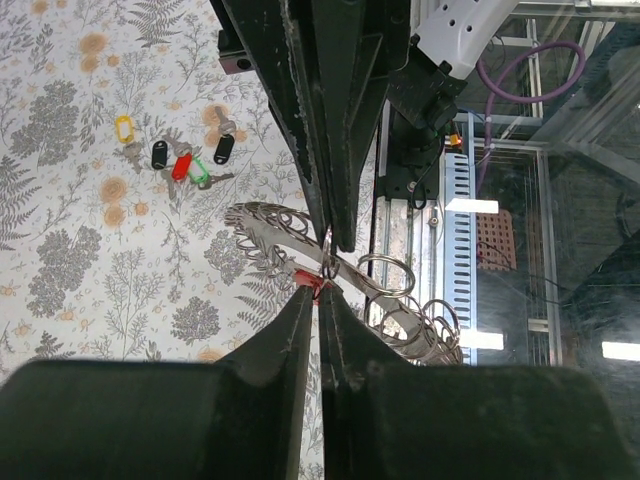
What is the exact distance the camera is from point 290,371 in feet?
0.229

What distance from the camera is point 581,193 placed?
51.6cm

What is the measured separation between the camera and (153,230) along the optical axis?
0.527 m

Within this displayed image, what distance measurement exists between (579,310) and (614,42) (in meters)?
0.432

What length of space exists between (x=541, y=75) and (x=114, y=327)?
695 millimetres

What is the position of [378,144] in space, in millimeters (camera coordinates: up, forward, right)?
(144, 554, 80)

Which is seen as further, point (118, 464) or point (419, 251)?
point (419, 251)

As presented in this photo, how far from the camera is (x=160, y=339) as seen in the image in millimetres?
481

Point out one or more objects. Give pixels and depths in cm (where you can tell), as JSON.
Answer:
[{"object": "small red key", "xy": [310, 279]}, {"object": "flowered table", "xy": [60, 250], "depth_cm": 52.5}, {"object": "keyring", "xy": [268, 222]}]

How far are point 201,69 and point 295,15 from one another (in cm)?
57.5

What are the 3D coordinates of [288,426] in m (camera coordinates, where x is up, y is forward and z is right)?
(-0.026, 0.055, -0.005)

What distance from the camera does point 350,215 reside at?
0.129 meters

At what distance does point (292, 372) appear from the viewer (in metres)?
0.070

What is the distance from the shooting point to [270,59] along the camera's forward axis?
111 mm

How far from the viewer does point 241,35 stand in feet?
0.357

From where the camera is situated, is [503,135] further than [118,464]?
Yes

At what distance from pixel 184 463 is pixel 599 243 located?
0.591 m

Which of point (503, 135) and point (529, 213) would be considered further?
point (503, 135)
